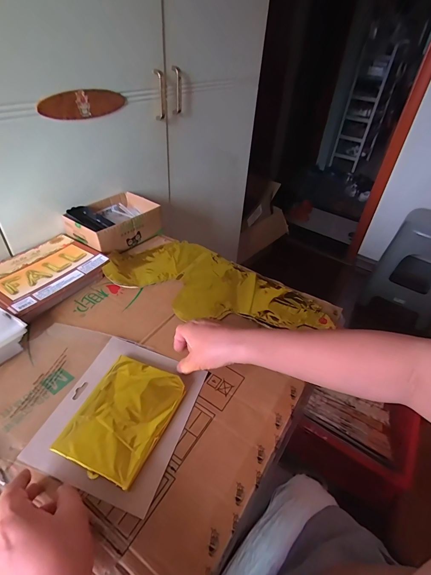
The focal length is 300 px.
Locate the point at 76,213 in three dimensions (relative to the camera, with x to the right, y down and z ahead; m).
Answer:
(-0.305, -0.163, 0.670)

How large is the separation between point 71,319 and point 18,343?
0.086m

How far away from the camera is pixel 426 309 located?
183.5 centimetres

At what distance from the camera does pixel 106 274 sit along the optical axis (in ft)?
1.974

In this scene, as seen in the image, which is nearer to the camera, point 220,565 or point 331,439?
point 220,565

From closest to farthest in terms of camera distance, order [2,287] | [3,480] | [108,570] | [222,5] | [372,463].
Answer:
[108,570] < [3,480] < [2,287] < [372,463] < [222,5]

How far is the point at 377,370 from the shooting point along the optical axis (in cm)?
34.1

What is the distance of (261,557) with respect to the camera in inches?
18.39

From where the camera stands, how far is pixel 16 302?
511mm

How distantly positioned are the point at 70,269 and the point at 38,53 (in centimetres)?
59.2

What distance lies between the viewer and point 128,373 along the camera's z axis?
43.1 cm

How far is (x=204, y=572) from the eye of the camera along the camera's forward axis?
0.294 meters

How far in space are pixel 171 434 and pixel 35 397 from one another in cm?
19.4

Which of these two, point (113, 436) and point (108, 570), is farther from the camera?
point (113, 436)

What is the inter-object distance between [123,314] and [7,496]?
1.002 feet

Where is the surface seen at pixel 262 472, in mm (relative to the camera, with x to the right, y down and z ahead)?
(56, 222, 366)

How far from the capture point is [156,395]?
1.344 ft

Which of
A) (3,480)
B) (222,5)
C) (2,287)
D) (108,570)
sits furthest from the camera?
(222,5)

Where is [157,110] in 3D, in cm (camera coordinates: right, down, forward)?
(-14.6, -44.3, 76.4)

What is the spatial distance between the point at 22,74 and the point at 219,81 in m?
0.601

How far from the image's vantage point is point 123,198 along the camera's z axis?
0.790 meters

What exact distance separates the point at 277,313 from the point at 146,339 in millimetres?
241

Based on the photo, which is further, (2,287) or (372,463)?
(372,463)
